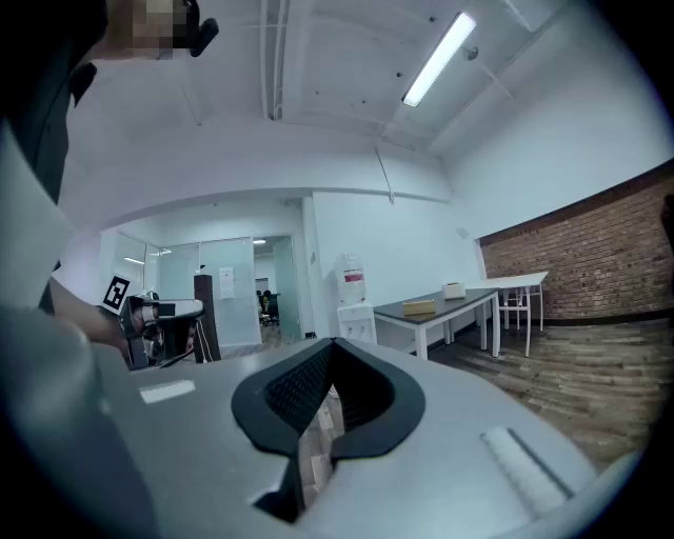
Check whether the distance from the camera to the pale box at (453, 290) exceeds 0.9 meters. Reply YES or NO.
YES.

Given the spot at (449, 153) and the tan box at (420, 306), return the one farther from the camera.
The spot at (449, 153).

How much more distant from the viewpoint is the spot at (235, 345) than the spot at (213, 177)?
1.46 meters.

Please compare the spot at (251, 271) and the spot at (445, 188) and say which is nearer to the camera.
The spot at (445, 188).

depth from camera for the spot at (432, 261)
1.93 meters.

